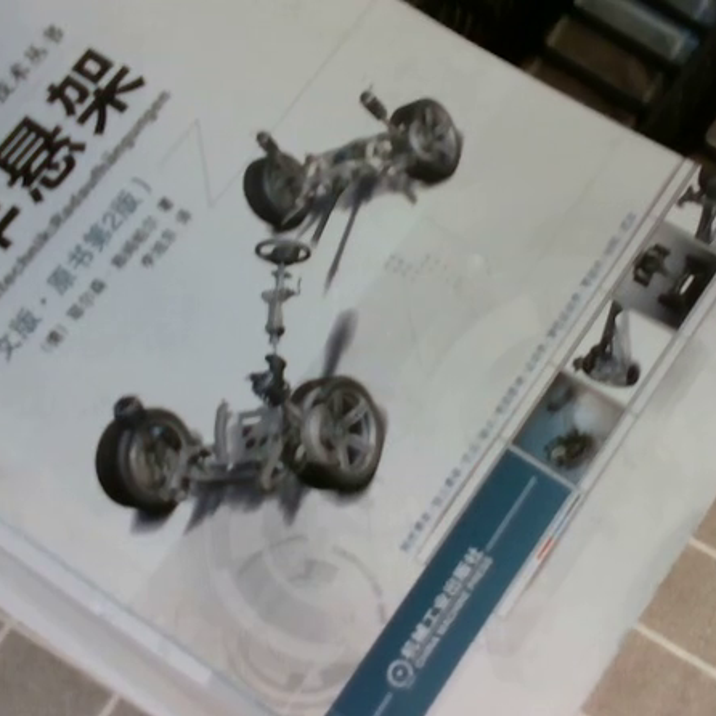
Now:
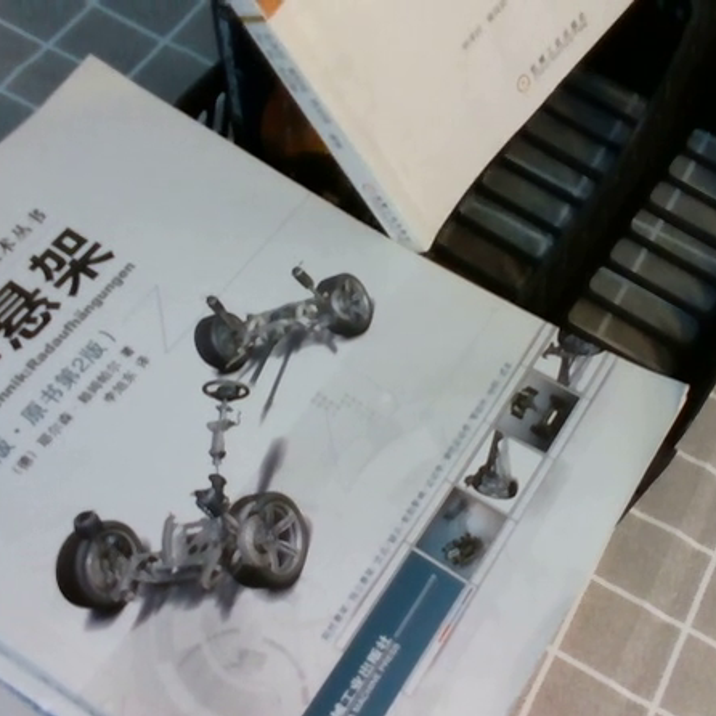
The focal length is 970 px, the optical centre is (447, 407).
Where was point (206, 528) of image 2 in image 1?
[264, 419]
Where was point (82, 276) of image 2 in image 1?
[109, 110]
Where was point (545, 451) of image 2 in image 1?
[676, 328]
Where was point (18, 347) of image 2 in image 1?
[39, 200]
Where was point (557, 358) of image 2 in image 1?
[697, 207]
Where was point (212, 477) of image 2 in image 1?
[270, 358]
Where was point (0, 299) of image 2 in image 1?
[16, 140]
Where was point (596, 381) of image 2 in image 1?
out of view
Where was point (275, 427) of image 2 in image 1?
[342, 298]
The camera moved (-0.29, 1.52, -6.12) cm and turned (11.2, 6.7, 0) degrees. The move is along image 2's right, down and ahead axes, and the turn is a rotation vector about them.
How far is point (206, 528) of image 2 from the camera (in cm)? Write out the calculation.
Match in image 1: (264, 419)
Lens distortion: small
Corrected for the turn = (264, 419) rotated by (-11.2, -6.7, 0) degrees = (137, 615)
Disparity in y = 615 - 528 = 87 px
Pixels from centre = 615 - 407 = 208 px
Depth = (focal length · move down - pixels from centre · move ahead) / disparity = (970 · 1.52 - 208 · (-6.12)) / 87 = (1474.4 - (-1272.96)) / 87 = 2747.36 / 87 = 31.6 cm
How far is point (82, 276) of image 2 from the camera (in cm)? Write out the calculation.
Match in image 1: (109, 110)
Lens distortion: small
Corrected for the turn = (109, 110) rotated by (-11.2, -6.7, 0) degrees = (-8, 299)
Disparity in x = -8 - 82 = -90 px
Pixels from centre = -8 - 447 = -455 px
Depth = (focal length · move right - pixels from centre · move ahead) / disparity = (970 · (-0.29) - (-455) · (-6.12)) / (-90) = (-281.3 - 2784.6) / (-90) = -3065.9 / (-90) = 34.1 cm
